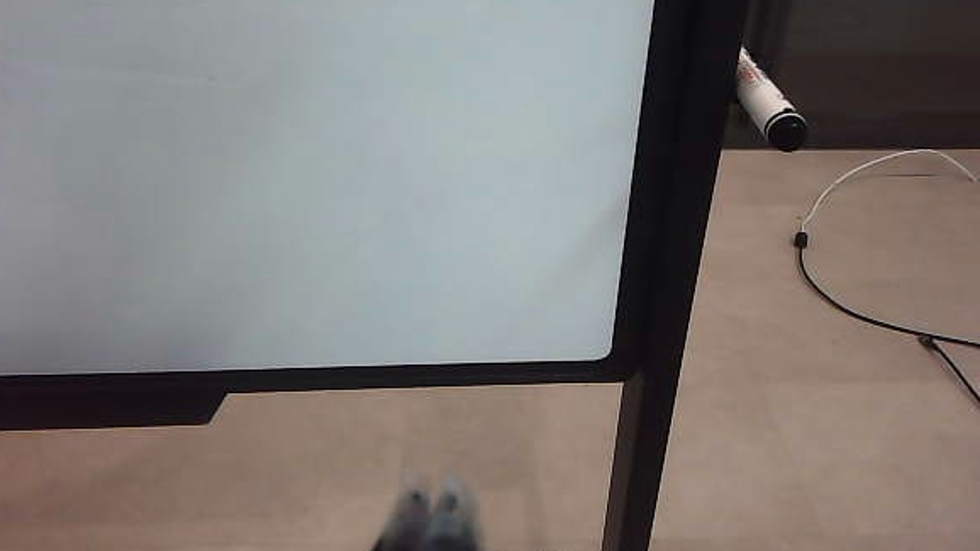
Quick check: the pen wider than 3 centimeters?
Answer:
no
